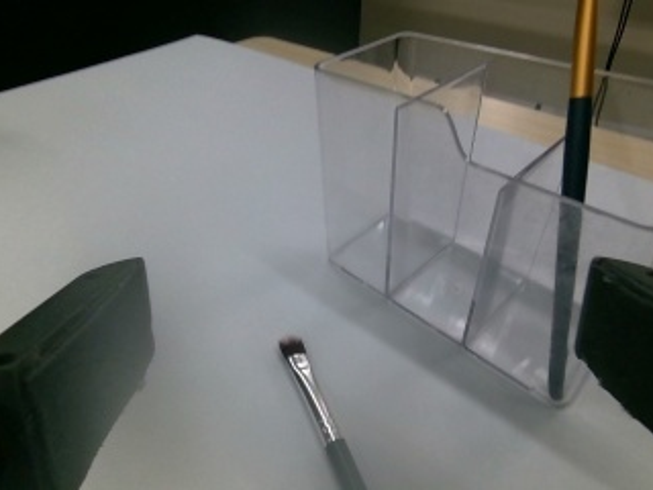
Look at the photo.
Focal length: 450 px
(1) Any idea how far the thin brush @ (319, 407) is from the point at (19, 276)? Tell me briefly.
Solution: Best guess: 7.3 in.
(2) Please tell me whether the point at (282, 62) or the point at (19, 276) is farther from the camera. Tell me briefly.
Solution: The point at (282, 62), by depth.
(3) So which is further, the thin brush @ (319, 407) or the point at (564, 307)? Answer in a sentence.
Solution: It's the thin brush @ (319, 407).
